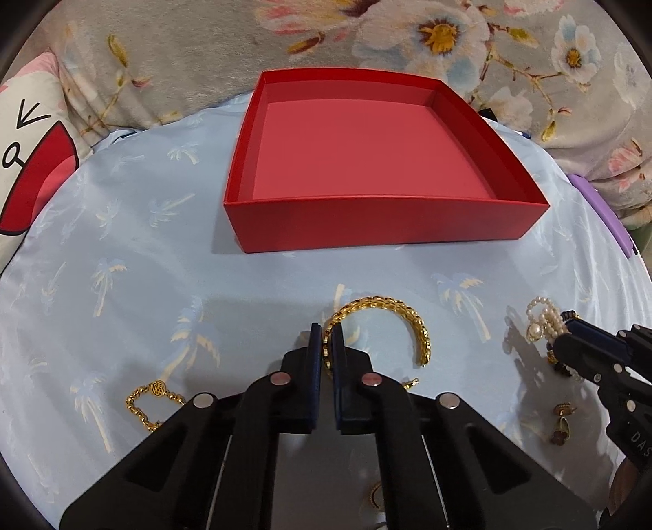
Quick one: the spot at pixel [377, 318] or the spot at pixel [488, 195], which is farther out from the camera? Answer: the spot at pixel [488, 195]
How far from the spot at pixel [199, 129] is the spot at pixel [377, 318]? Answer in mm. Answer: 296 mm
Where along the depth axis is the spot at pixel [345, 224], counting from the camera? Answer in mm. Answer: 144 mm
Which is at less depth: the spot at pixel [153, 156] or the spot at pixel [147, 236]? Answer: the spot at pixel [147, 236]
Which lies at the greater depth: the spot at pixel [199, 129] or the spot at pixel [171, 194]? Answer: the spot at pixel [199, 129]
